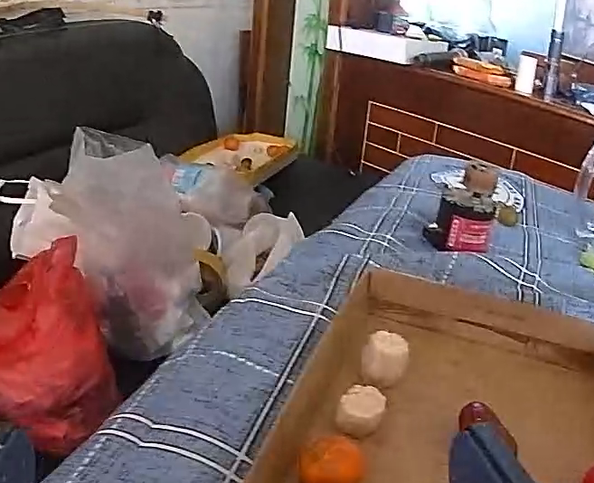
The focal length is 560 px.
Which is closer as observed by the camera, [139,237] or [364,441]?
[364,441]

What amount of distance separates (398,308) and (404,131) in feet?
3.06

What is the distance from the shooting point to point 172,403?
287 mm

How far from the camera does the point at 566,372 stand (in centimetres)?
36.0

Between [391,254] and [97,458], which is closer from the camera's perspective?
[97,458]

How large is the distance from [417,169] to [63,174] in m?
0.67

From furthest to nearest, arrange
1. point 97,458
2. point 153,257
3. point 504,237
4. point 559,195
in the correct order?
point 153,257 > point 559,195 > point 504,237 > point 97,458

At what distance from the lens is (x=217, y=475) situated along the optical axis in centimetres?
24.6

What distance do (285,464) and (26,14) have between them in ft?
3.80

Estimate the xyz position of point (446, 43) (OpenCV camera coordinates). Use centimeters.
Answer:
(36.6, -47.7, 125.5)

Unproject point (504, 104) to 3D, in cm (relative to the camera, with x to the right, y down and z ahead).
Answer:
(43.1, -28.4, 107.3)

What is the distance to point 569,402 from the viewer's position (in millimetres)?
330

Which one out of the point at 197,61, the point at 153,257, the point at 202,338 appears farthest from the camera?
the point at 197,61

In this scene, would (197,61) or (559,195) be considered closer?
(559,195)

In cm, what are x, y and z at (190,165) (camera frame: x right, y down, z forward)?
(-20.6, -15.0, 106.4)

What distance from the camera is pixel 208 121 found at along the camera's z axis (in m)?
1.35

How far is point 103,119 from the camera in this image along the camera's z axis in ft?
3.59

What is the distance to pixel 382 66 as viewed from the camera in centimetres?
124.1

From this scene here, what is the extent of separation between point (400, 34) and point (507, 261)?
897 millimetres

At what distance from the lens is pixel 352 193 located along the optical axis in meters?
1.20

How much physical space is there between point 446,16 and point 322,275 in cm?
115.8

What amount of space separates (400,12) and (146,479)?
1404 mm

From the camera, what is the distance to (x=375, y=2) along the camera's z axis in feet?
4.45
